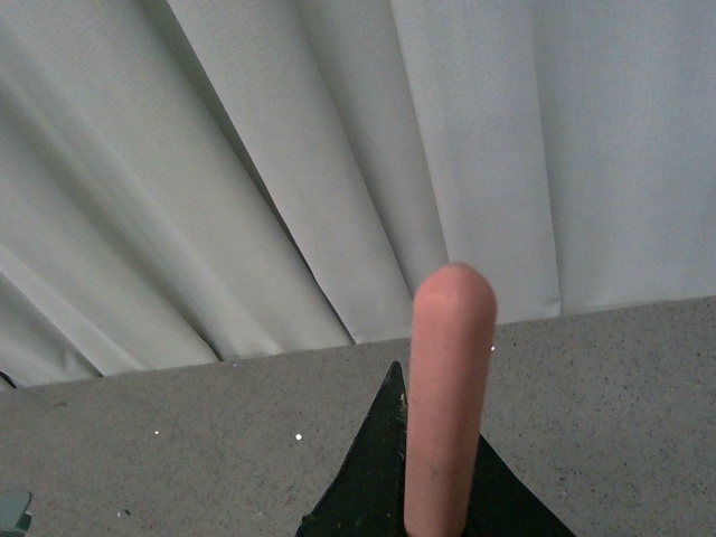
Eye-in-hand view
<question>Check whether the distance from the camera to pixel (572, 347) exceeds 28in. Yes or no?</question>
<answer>no</answer>
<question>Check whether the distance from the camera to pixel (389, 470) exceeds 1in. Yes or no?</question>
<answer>yes</answer>
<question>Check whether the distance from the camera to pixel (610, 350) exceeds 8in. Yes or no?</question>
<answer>yes</answer>
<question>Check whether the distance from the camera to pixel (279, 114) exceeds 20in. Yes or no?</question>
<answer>no</answer>
